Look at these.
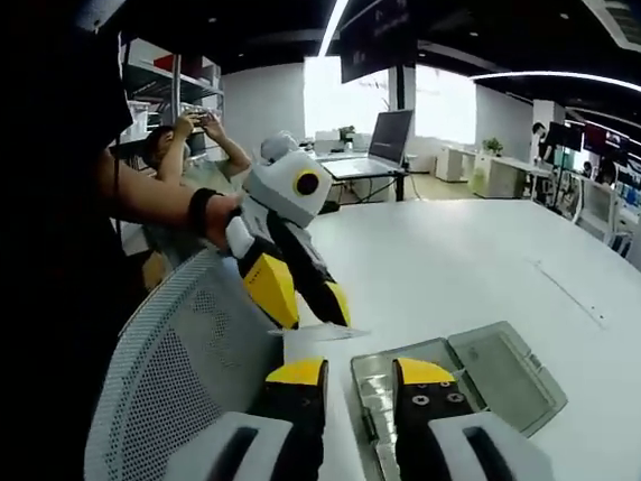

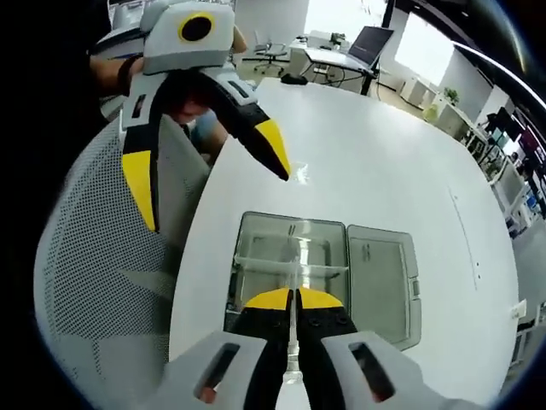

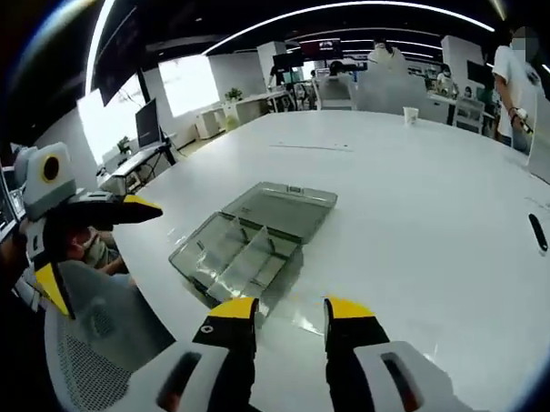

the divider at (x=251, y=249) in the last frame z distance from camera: 23.3cm.
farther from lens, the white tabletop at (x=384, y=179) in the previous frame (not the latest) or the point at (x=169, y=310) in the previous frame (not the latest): The white tabletop at (x=384, y=179) in the previous frame (not the latest).
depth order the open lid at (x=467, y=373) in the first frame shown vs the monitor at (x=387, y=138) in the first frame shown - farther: The monitor.
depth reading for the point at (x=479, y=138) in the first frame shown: 437.9cm.
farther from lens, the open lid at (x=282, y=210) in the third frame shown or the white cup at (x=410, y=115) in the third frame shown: The white cup.
